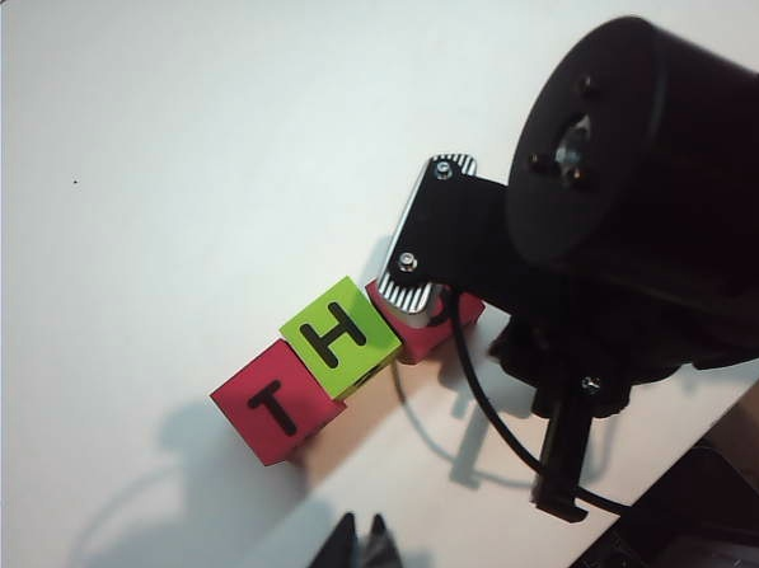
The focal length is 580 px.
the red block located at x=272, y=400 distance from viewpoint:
32.2cm
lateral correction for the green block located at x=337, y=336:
Left
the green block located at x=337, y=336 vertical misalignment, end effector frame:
9.5cm down
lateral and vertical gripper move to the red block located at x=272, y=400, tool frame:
7.4cm left, then 12.3cm down
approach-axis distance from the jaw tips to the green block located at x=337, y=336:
21.5cm
